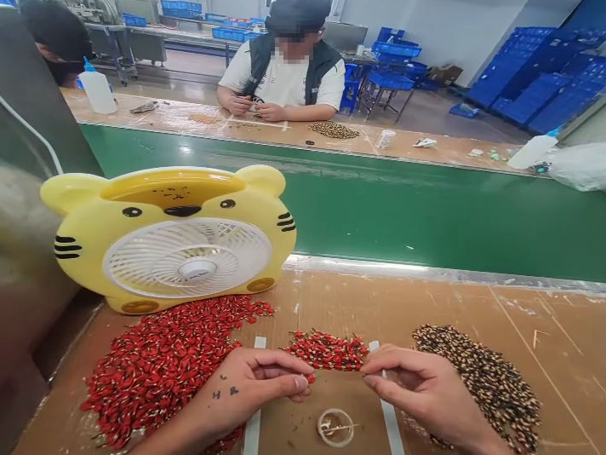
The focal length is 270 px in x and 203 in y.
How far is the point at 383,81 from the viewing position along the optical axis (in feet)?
10.037

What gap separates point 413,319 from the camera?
458 millimetres

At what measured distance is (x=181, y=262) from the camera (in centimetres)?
28.7

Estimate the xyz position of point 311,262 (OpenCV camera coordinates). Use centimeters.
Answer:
(1.4, 9.0, 51.3)

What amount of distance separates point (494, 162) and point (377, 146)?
49.3 centimetres

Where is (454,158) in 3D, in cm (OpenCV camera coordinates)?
(57.3, -34.5, 106.3)

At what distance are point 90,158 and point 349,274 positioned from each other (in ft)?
1.486

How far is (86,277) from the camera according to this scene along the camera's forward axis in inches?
10.48

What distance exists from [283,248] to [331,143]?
811 mm

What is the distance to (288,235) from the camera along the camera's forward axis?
0.327 meters

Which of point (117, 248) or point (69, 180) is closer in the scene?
point (69, 180)

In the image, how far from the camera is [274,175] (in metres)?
0.266

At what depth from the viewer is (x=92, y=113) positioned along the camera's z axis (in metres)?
0.872

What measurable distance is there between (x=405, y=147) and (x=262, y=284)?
37.83 inches

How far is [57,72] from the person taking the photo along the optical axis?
46.43 inches

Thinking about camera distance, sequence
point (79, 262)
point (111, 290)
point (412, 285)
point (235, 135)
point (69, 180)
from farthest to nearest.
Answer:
point (235, 135), point (412, 285), point (111, 290), point (79, 262), point (69, 180)

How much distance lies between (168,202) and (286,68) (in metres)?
1.239

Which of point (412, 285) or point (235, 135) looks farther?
point (235, 135)

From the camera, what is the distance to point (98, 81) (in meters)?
0.809

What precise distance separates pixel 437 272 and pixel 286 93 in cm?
115.2

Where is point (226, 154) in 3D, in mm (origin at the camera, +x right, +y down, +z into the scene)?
(-236, -294, 794)

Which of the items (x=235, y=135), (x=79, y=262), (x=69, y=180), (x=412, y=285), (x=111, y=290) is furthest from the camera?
(x=235, y=135)
